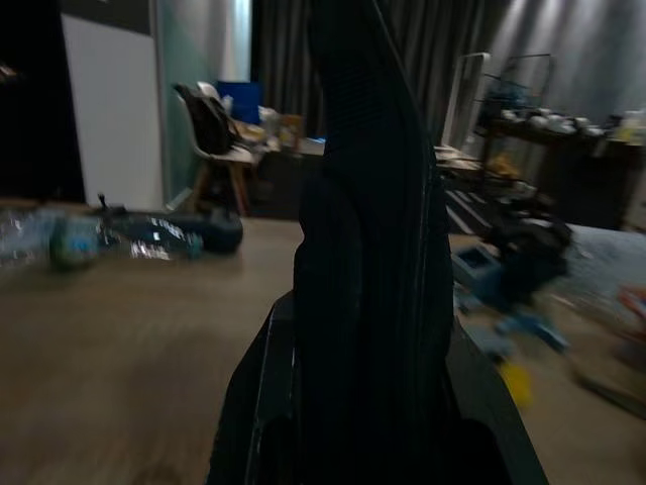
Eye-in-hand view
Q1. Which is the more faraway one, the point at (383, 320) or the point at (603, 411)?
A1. the point at (603, 411)

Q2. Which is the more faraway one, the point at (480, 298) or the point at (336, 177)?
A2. the point at (480, 298)

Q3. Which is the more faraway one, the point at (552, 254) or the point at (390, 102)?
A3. the point at (552, 254)

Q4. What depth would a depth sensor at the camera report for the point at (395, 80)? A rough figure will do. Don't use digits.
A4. seventy-three millimetres

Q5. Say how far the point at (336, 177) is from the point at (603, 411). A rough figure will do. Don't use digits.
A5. three hundred seventy-seven millimetres

